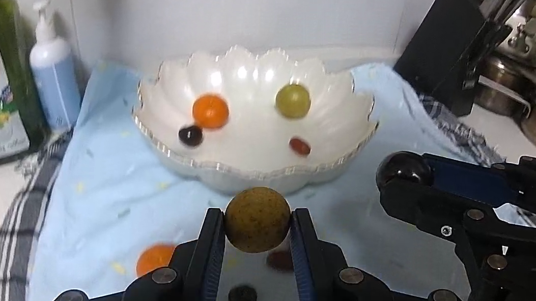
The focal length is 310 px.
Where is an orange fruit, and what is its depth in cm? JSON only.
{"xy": [210, 112], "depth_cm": 38.4}
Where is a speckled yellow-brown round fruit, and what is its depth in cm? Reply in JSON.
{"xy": [259, 213], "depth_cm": 11.4}
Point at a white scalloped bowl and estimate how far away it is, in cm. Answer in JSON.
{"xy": [248, 153], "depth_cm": 37.0}
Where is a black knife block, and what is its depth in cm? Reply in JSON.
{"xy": [437, 54], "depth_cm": 47.7}
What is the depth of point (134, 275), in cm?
23.2
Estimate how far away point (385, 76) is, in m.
0.526
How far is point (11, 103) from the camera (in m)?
0.292
